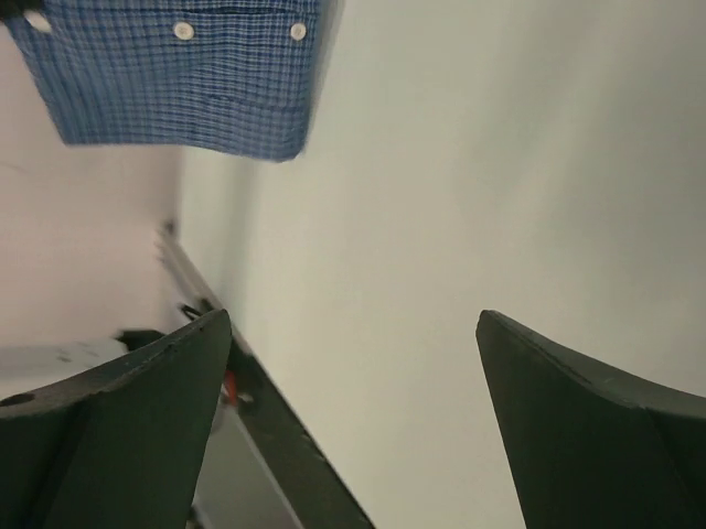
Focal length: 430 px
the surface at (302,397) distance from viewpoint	49.7 cm
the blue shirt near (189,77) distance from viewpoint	37.0 cm
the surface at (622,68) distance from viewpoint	21.7 cm
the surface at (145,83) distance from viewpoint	36.0 cm
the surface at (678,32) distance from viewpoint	19.8 cm
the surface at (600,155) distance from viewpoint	22.8 cm
